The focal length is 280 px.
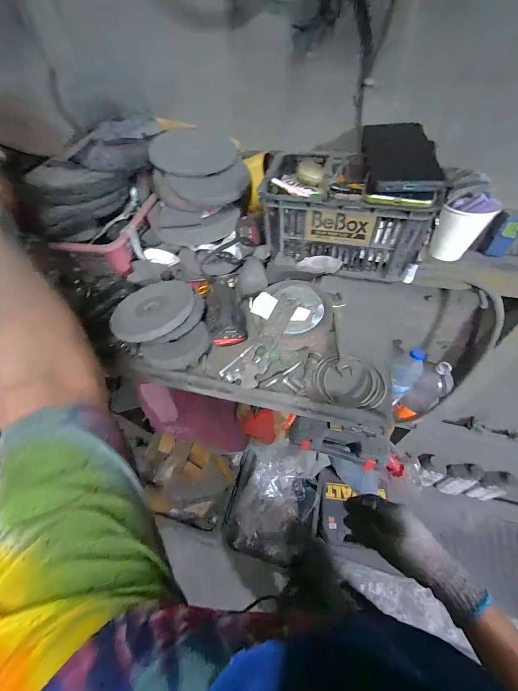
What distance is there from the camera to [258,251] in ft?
1.373

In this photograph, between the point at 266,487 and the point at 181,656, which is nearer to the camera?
the point at 181,656

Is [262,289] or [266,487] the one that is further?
[266,487]

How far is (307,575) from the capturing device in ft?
3.285

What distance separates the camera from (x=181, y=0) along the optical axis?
1.184ft

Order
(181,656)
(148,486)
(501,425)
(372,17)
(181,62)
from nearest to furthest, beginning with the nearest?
(181,656), (372,17), (181,62), (148,486), (501,425)

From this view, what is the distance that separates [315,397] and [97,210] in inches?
17.12

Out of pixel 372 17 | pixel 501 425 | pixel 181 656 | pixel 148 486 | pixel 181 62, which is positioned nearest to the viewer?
pixel 181 656

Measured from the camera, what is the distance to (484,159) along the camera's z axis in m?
0.416

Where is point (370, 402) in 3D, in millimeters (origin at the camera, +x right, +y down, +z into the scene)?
(129, 66, 320)

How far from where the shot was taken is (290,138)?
451 mm

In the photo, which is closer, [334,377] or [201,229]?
[334,377]

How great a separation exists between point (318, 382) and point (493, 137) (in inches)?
17.19

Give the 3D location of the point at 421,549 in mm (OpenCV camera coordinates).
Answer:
(221, 278, 375)

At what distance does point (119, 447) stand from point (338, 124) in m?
0.520

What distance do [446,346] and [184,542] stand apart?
116.4 cm

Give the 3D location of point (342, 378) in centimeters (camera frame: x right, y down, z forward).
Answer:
(10.3, 4.1, 34.2)

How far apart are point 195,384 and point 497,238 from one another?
20.87 inches

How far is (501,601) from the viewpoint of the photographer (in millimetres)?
1002

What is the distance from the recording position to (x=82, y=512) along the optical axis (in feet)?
0.585

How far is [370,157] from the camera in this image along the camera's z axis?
1.403 ft

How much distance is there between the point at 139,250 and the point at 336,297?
31.3cm

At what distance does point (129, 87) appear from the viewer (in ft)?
1.414
